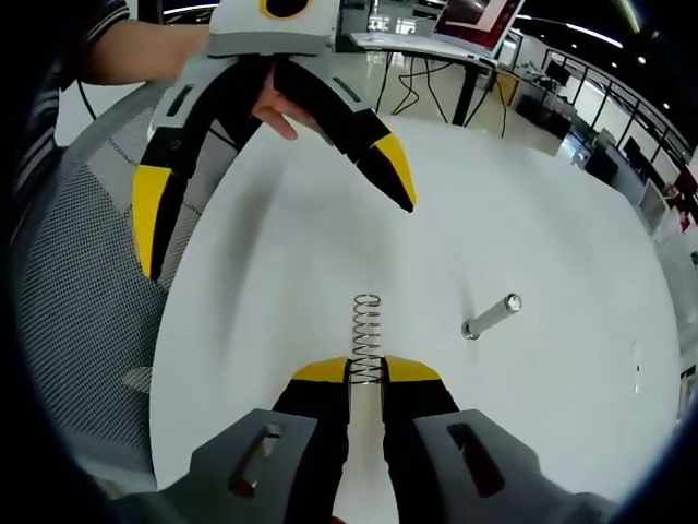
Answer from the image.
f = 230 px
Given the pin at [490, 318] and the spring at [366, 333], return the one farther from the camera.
the spring

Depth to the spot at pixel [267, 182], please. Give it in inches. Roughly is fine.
9 in

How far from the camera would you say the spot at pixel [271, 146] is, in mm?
284 mm

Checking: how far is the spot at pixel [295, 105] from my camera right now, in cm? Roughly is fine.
15 cm

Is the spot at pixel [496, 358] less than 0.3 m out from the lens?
yes

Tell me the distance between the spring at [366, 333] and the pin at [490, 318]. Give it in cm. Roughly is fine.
8 cm

